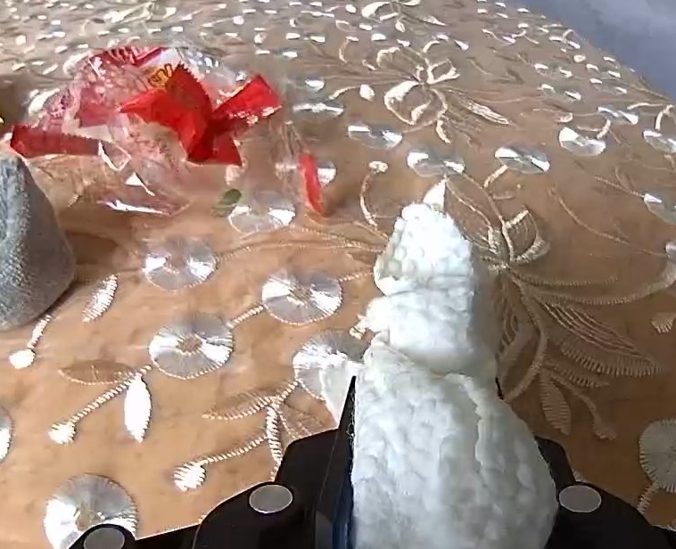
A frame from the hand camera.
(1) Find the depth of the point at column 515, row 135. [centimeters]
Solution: 25.2 centimeters
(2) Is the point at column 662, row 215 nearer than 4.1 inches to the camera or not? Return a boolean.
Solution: false
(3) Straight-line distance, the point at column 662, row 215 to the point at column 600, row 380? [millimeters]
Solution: 105 millimeters
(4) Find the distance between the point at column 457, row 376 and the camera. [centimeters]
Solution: 8.9 centimeters
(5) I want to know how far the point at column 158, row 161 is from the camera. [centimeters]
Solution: 17.8 centimeters
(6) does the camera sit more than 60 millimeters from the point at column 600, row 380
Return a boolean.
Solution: true
